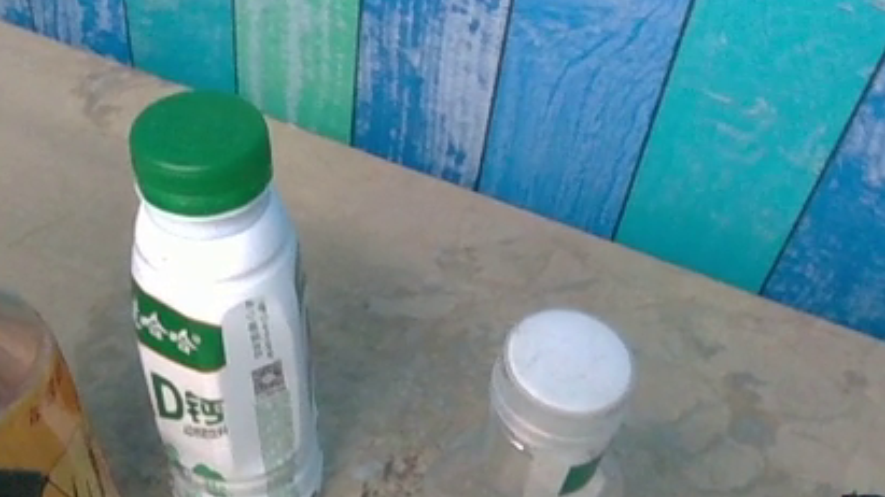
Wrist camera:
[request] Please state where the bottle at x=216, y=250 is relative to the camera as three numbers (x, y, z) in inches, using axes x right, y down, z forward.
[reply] (-2.4, -0.1, 9.9)
